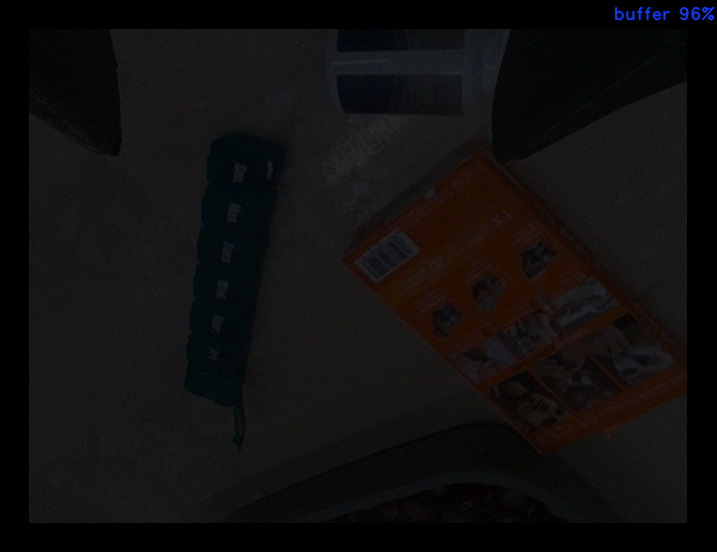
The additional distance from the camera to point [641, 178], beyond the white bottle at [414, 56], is 5.9 cm.
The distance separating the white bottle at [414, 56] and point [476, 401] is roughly 24.0 cm.
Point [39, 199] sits 43.9 cm from the camera.
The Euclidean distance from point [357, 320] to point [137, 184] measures 16.7 cm.
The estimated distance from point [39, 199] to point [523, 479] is 35.7 cm.
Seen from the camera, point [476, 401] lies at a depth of 44.5 cm.
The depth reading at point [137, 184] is 41.4 cm.
